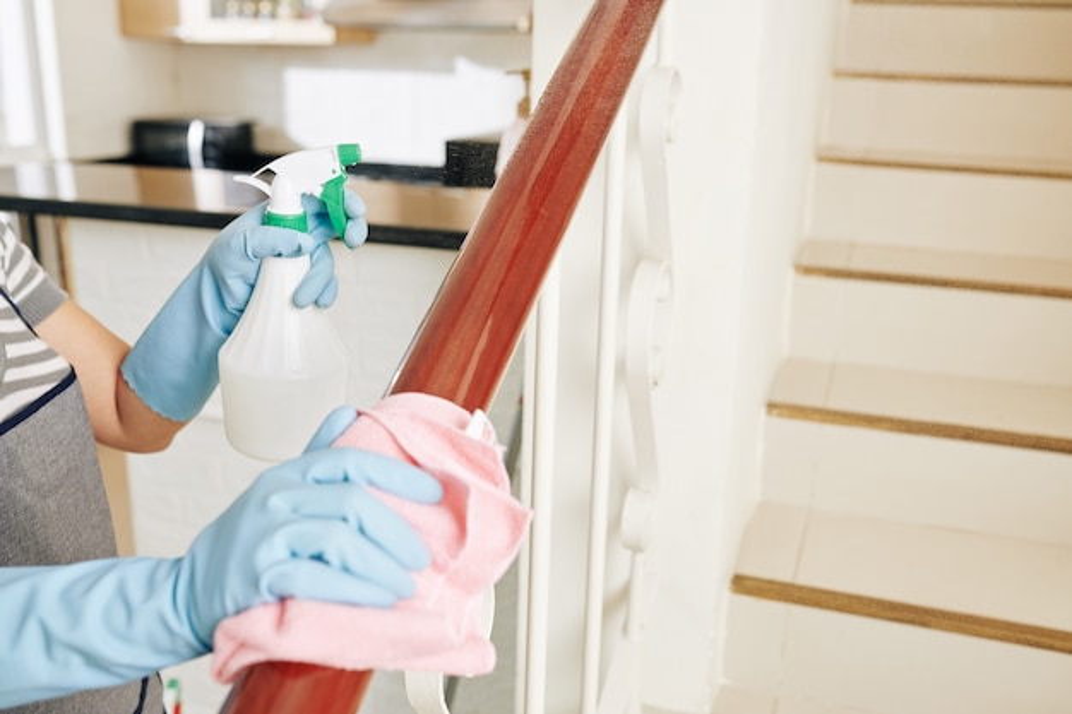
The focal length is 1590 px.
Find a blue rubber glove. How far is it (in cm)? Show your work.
Pixel: (225, 300)
Edge pixels: (134, 391), (351, 192)
Span in pixels = √((351 − 134)² + (391 − 192)²) = 294 px
True span ≈ 25.1 cm
Distance from the camera = focal length × true span ÷ span in pixels = 1590 × 25.1 ÷ 294 = 135.7 cm
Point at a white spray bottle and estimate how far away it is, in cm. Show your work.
Pixel: (281, 333)
Edge pixels: (268, 459), (312, 151)
Span in pixels = √((312 − 268)² + (459 − 151)²) = 311 px
True span ≈ 23.4 cm
Distance from the camera = focal length × true span ÷ span in pixels = 1590 × 23.4 ÷ 311 = 119.6 cm
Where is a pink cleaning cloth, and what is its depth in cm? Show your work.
Pixel: (442, 586)
Edge pixels: (226, 682), (497, 442)
Span in pixels = √((497 − 226)² + (682 − 442)²) = 362 px
True span ≈ 20.7 cm
Distance from the camera = focal length × true span ÷ span in pixels = 1590 × 20.7 ÷ 362 = 90.9 cm
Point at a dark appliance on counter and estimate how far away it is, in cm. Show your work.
Pixel: (194, 142)
Edge pixels: (131, 139), (252, 146)
Span in pixels = √((252 − 131)² + (146 − 139)²) = 121 px
True span ≈ 30.5 cm
Distance from the camera = focal length × true span ÷ span in pixels = 1590 × 30.5 ÷ 121 = 400.8 cm
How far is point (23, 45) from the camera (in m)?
3.64
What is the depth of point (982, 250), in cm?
218.6
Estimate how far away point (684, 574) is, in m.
1.66
